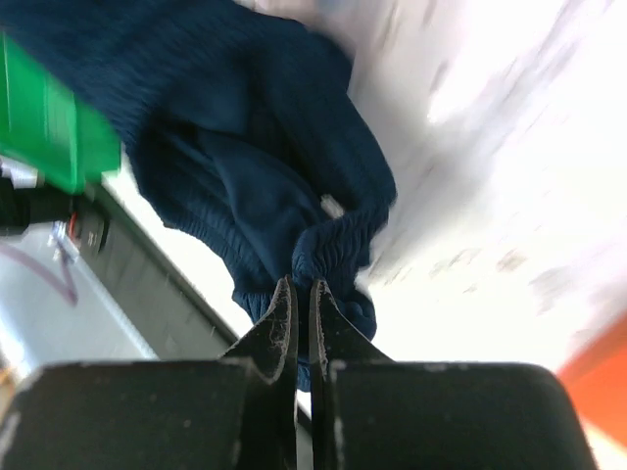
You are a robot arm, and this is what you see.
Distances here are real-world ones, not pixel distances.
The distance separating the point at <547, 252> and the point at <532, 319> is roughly 4 cm.
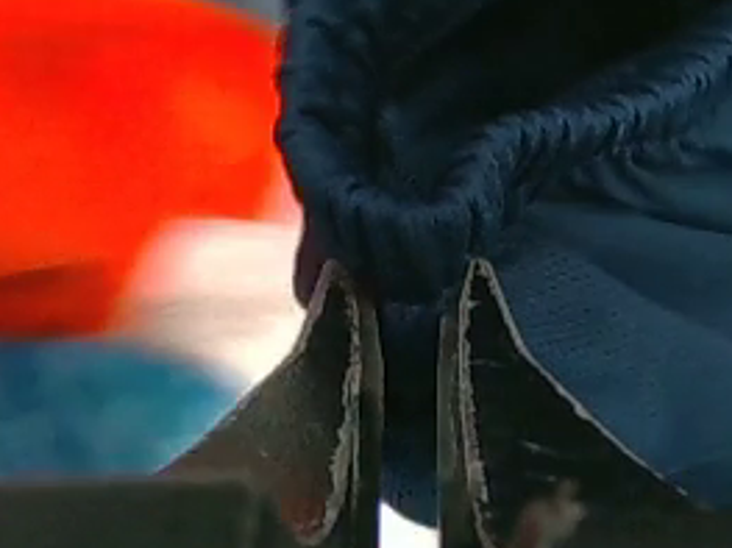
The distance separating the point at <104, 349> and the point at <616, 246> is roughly 24 cm.
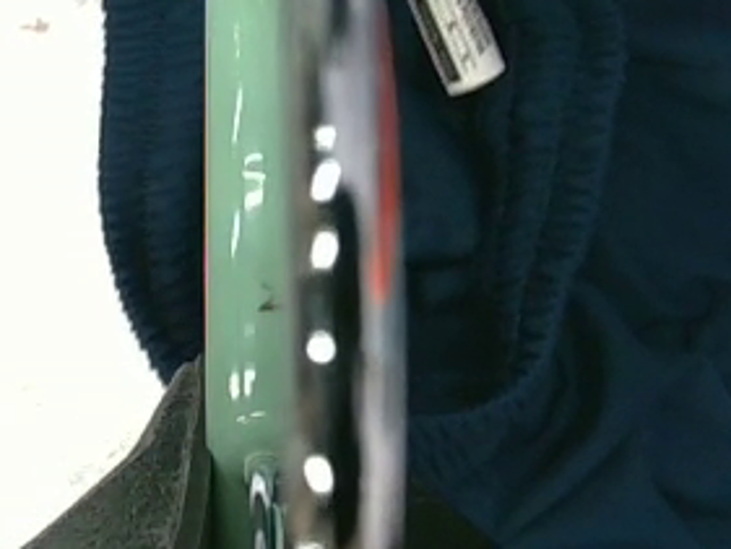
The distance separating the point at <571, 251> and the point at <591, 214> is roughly 1 cm.
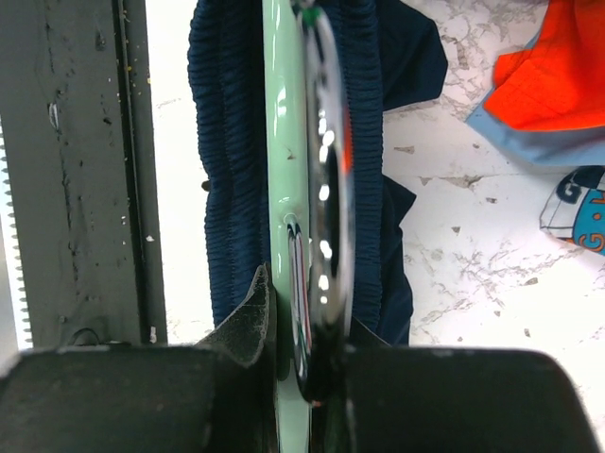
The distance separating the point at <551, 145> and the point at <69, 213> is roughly 45 cm.
